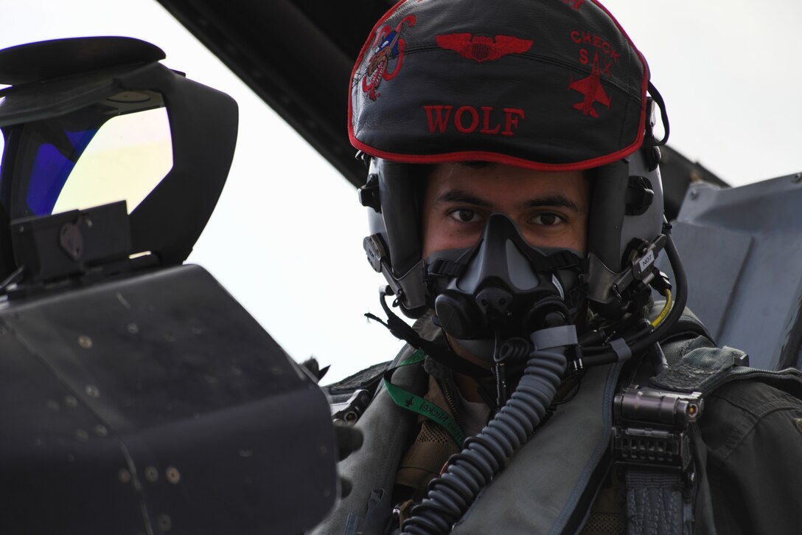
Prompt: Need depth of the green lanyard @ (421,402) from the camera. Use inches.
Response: It's roughly 50.3 inches from the lens.

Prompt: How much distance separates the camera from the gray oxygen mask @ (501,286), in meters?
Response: About 1.153 meters from the camera.

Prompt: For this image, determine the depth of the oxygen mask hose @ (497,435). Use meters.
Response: 1.112 meters.

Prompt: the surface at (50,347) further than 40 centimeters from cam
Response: Yep

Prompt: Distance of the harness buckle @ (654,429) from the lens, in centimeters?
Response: I'd say 111.9 centimeters.

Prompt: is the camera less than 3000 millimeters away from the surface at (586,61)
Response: Yep

